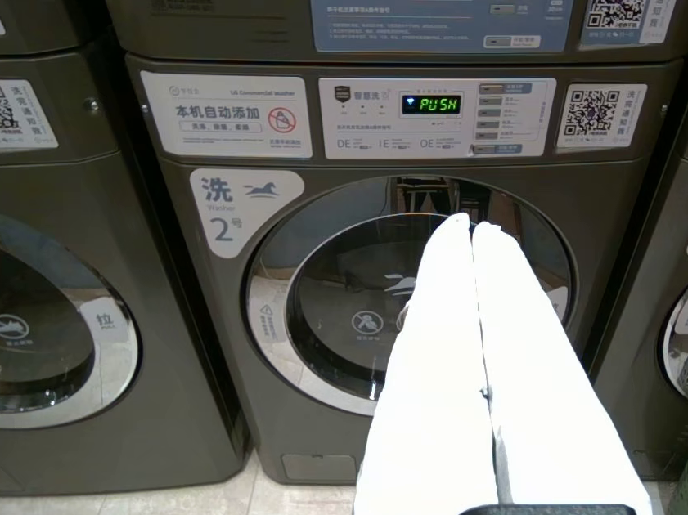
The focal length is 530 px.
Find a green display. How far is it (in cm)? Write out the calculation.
Location: (441, 103)
Edges: (402, 104), (460, 104)
Size in the image = 460 − 402 = 58 px
True size ≈ 7.0 cm
Depth = focal length × true size / size in the image = 530 × 7.0 / 58 = 64.0 cm
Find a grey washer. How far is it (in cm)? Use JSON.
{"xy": [663, 387], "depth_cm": 102.2}
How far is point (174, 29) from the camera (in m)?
0.58
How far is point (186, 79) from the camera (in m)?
0.61
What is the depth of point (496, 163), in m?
0.71
